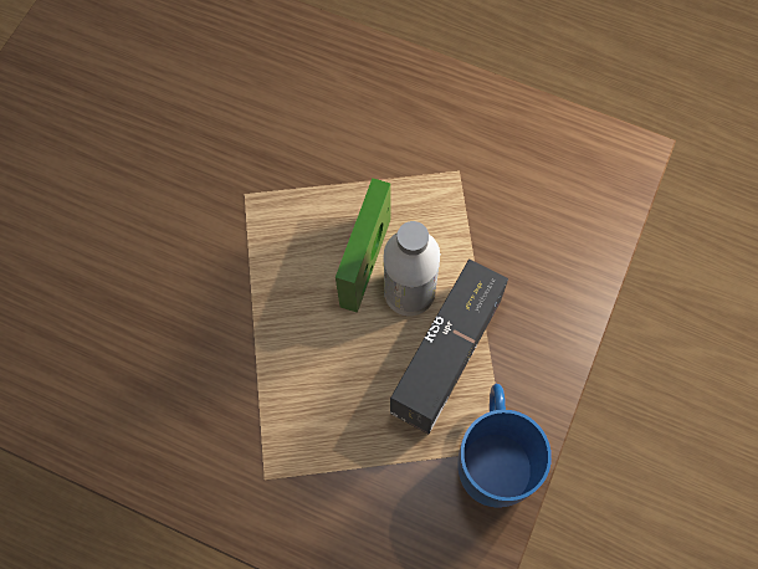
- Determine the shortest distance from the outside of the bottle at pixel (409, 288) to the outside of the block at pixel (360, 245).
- 1.9 cm
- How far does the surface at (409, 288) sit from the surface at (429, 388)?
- 10.2 cm
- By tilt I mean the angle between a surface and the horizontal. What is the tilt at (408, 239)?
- 1°
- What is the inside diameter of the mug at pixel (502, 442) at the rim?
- 7.9 cm
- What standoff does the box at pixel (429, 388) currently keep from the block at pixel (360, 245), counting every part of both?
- 8.6 cm
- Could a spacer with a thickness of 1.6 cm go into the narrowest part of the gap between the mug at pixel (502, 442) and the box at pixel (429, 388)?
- Yes
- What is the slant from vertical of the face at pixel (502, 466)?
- 90°
